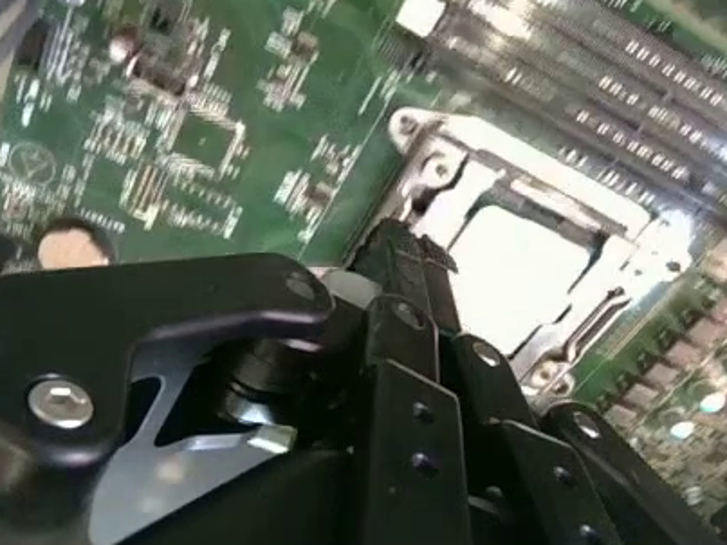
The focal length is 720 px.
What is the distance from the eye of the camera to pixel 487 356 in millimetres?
124

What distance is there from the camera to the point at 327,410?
10.8cm

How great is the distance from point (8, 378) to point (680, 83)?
17.4 cm

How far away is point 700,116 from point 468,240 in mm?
69

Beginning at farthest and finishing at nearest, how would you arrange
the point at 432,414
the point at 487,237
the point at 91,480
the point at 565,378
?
the point at 565,378 > the point at 487,237 > the point at 432,414 > the point at 91,480

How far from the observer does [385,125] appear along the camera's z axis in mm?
192

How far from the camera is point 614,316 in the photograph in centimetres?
22.2

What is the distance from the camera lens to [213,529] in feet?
0.224

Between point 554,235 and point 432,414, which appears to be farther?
point 554,235

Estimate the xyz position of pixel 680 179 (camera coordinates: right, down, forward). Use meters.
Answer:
(0.088, -0.026, 0.201)

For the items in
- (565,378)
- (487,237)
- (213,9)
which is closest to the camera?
(213,9)

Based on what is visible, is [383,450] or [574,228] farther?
[574,228]

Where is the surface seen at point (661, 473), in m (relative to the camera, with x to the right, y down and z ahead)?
(0.113, 0.077, 0.270)

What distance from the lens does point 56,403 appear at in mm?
68

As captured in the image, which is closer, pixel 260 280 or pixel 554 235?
pixel 260 280

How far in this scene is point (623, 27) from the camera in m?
0.177

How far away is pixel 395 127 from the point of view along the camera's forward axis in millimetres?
192

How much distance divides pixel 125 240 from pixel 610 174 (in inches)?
5.50

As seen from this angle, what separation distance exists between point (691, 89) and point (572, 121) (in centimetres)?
3.1

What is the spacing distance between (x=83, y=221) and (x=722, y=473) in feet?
0.803

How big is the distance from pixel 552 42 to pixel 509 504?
0.415ft

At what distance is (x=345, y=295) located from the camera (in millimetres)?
123

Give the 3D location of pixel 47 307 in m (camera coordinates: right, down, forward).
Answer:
(-0.035, 0.004, 0.079)
